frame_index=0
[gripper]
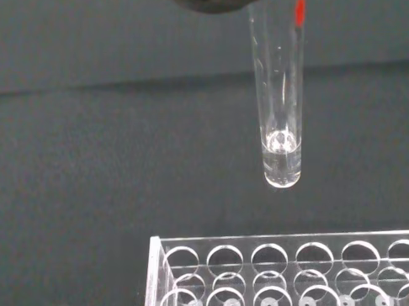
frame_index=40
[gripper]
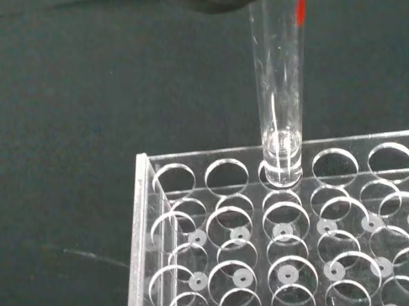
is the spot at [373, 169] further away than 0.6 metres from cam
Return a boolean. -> False
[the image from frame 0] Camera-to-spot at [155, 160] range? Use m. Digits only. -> 0.406
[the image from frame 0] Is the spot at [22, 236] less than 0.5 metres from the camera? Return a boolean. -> True
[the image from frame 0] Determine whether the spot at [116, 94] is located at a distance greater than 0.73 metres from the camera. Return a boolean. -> False
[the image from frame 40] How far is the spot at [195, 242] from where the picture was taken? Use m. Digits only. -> 0.282
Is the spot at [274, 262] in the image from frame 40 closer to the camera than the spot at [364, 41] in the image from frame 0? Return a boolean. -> True
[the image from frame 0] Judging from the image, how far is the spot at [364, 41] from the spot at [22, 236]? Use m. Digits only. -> 0.332
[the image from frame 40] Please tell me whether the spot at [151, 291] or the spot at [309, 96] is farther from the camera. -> spot at [309, 96]
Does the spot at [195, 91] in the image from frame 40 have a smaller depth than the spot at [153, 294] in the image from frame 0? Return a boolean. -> False
